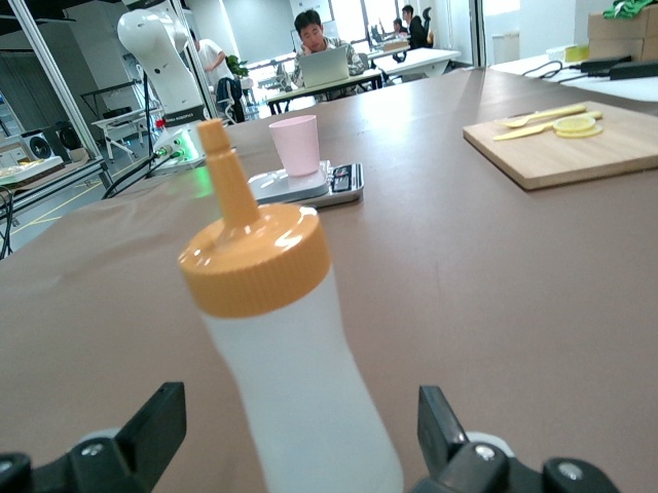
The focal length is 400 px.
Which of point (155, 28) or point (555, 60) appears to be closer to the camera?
point (155, 28)

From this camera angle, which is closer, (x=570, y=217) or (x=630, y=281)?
(x=630, y=281)

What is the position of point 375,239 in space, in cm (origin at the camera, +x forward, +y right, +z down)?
(46.8, 5.2, -1.0)

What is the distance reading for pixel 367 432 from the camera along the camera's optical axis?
0.17 metres

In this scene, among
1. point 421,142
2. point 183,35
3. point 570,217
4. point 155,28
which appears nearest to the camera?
point 570,217

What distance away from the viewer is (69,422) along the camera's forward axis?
30.5cm

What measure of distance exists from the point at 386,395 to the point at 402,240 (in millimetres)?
222

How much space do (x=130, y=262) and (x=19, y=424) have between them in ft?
0.95

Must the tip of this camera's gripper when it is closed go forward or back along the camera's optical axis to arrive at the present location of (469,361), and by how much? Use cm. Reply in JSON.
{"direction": "forward", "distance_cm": 10.8}

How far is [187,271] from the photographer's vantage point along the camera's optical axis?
5.15 inches

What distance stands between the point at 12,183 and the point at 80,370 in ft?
5.55

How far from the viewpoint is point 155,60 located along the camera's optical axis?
1013mm

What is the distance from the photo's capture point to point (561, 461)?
9.8 centimetres

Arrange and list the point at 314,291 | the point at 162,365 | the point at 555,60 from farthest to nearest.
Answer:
1. the point at 555,60
2. the point at 162,365
3. the point at 314,291

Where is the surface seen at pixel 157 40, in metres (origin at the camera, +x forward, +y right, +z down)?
(0.979, -0.431, -0.517)

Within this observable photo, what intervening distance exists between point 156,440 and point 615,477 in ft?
0.68

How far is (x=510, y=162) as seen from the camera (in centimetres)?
55.1

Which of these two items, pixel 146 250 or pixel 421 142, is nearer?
pixel 146 250

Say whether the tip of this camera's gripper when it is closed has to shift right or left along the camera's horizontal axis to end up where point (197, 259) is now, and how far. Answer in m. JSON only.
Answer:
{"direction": "left", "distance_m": 0.033}

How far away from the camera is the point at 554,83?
1.04 meters

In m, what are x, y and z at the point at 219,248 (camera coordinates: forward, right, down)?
(0.130, -0.037, 0.000)

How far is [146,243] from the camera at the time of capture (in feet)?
2.06

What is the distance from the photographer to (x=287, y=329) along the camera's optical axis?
13.2 centimetres

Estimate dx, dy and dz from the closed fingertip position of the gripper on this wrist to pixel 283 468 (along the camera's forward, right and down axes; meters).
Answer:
(0.002, -0.009, 0.033)

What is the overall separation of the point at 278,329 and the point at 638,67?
3.724 ft

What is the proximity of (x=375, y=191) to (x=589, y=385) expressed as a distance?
1.385 ft

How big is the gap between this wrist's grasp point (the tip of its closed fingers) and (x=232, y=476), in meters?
0.11
